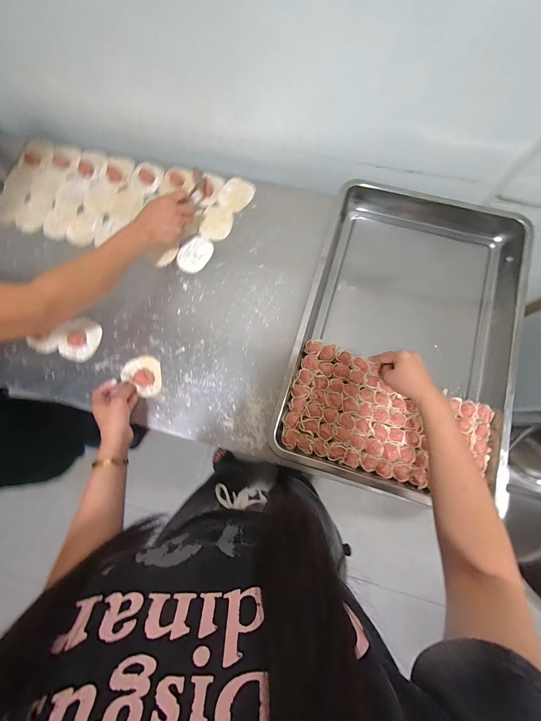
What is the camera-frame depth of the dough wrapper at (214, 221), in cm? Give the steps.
Opposite edges: (221, 206), (211, 241)
Actual span across the view: about 8.4 cm
Span in the image = sqrt((221 - 211)^2 + (241 - 206)^2) = 36 px
Focal length: about 270 px
Depth = focal length * actual span / span in the image = 270 * 8.4 / 36 = 63.0 cm
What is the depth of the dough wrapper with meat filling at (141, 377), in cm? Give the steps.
Opposite edges: (146, 355), (146, 398)
Actual span across the view: about 8.6 cm
Span in the image = 398 - 355 = 43 px
Depth = focal length * actual span / span in the image = 270 * 8.6 / 43 = 54.0 cm
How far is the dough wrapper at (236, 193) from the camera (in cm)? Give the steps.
Opposite edges: (244, 180), (228, 209)
Actual span across the view: about 8.0 cm
Span in the image = sqrt((244 - 228)^2 + (209 - 180)^2) = 33 px
Depth = focal length * actual span / span in the image = 270 * 8.0 / 33 = 65.5 cm
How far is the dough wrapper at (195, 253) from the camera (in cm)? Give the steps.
Opposite edges: (205, 237), (182, 272)
Actual span across the view: about 9.2 cm
Span in the image = sqrt((205 - 182)^2 + (272 - 237)^2) = 42 px
Depth = focal length * actual span / span in the image = 270 * 9.2 / 42 = 59.1 cm
